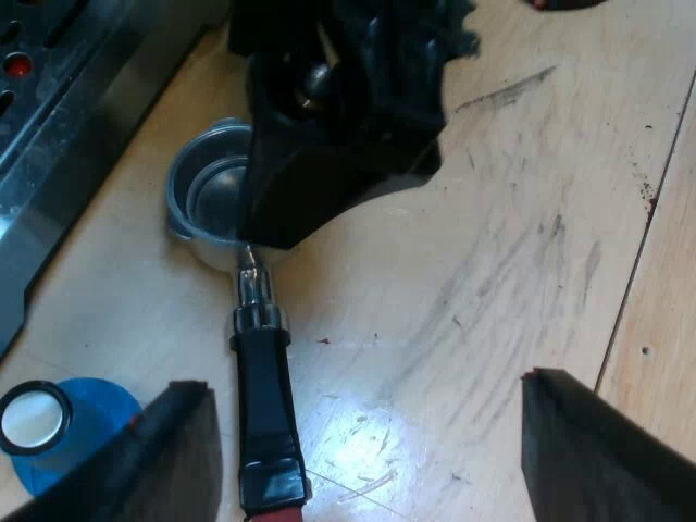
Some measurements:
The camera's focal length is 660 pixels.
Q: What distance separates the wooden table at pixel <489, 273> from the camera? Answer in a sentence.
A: The wooden table at pixel <489, 273> appears at a camera distance of 32.4 cm.
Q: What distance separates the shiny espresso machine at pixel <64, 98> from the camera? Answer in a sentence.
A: The shiny espresso machine at pixel <64, 98> appears at a camera distance of 26.5 cm.
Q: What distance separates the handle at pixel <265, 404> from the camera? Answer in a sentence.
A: The handle at pixel <265, 404> appears at a camera distance of 26.7 cm.
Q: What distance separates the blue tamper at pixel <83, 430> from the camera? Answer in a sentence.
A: The blue tamper at pixel <83, 430> appears at a camera distance of 22.3 cm.
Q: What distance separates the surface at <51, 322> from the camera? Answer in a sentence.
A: The surface at <51, 322> appears at a camera distance of 28.8 cm.
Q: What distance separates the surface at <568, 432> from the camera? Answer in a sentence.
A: The surface at <568, 432> appears at a camera distance of 9.8 cm.
